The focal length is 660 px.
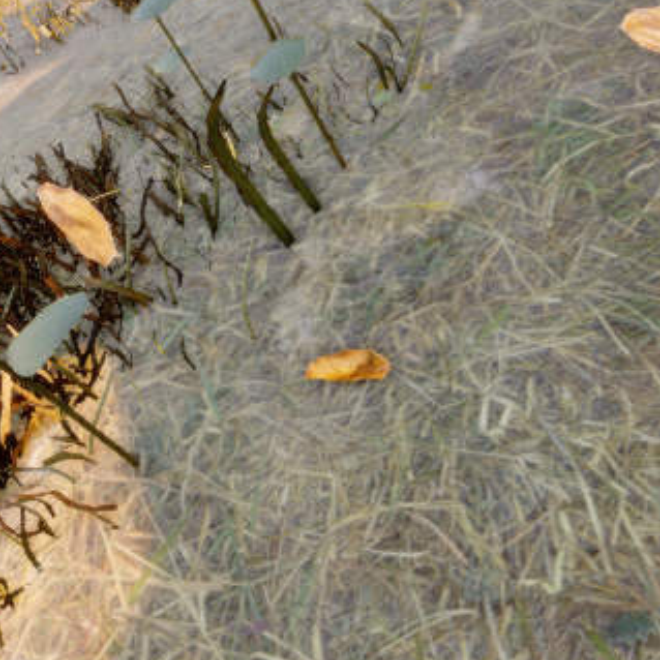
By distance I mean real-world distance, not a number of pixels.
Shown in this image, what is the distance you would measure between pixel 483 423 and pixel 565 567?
0.43m

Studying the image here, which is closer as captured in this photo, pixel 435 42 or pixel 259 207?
pixel 259 207

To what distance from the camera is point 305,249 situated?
8.89 ft

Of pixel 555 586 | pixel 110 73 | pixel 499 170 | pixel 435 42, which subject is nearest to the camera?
pixel 555 586

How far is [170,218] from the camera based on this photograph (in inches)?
130

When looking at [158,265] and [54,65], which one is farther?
[54,65]

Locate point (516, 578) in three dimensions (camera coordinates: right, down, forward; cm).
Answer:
(44, 58, 170)

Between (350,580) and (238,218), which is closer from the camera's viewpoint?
(350,580)

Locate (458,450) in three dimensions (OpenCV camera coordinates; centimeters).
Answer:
(36, 32, 194)

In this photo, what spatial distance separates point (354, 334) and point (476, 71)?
146 centimetres

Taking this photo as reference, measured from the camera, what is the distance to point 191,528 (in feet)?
7.09

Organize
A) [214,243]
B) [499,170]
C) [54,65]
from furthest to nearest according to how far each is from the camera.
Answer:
[54,65], [214,243], [499,170]

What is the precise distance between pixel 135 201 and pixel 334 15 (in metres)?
1.71

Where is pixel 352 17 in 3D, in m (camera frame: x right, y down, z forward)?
(0.13, -1.90, 3.81)

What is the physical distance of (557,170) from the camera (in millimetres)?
2385

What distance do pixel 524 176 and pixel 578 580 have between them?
1.40 m

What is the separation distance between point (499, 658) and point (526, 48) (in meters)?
2.42

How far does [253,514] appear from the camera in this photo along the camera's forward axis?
210 cm

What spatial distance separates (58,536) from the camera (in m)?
2.37

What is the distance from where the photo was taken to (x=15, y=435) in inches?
110

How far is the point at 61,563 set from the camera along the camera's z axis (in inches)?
90.4

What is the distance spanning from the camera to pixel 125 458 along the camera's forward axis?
7.58 feet

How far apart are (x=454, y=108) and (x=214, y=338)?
4.71 ft
